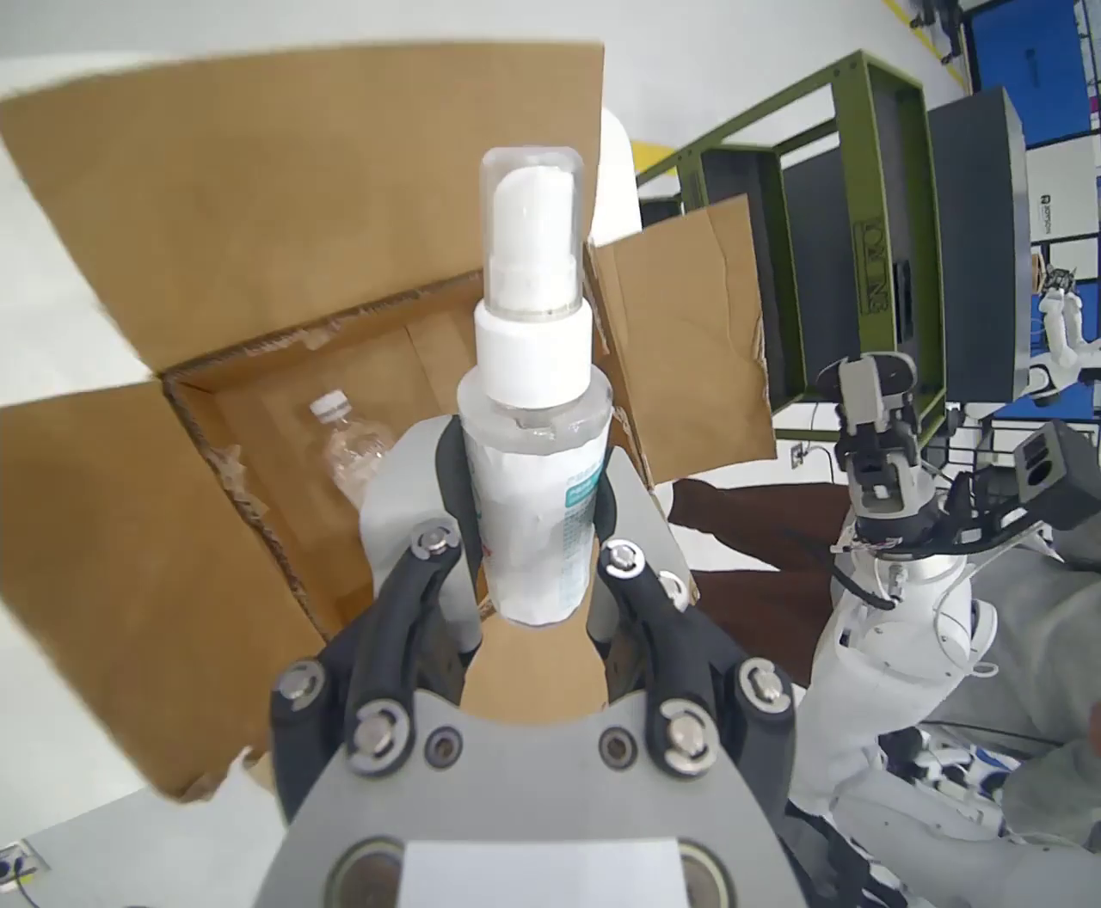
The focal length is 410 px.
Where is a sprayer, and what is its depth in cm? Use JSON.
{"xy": [531, 387], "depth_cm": 9.3}
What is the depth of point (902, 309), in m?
0.824
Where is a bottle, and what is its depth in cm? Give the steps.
Location: (349, 453)
Opposite edges: (328, 463), (376, 423)
Span in the image = √((376 − 328)² + (463 − 423)²) = 62 px
Real span ≈ 5.8 cm
Distance from the camera = focal length × real span ÷ span in the image = 410 × 5.8 ÷ 62 = 38.4 cm
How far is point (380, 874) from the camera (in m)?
0.046
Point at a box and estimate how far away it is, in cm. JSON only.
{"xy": [259, 216], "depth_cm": 18.7}
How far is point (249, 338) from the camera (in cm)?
21.5
